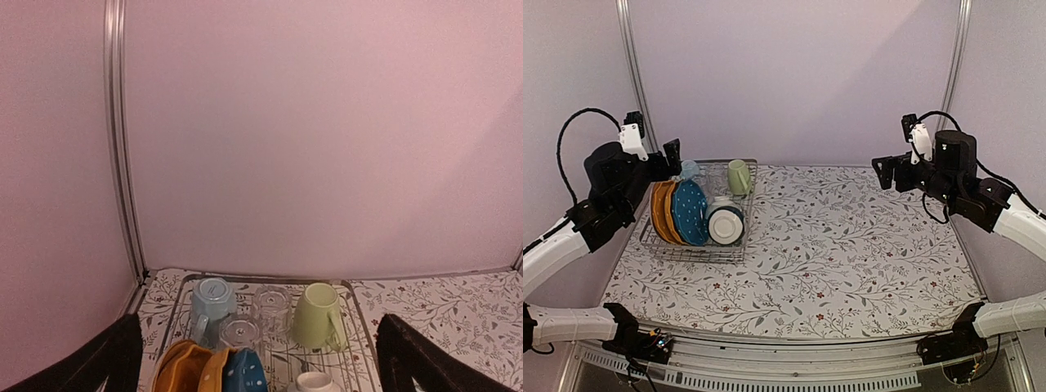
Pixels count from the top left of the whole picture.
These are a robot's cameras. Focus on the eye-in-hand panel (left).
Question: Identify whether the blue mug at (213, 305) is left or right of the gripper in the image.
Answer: Left.

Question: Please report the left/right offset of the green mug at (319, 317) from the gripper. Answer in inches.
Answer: Right 3.7 in.

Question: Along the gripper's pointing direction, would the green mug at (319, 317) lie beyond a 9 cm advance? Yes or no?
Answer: Yes.

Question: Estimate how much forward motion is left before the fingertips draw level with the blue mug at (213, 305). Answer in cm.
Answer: About 22.0 cm.

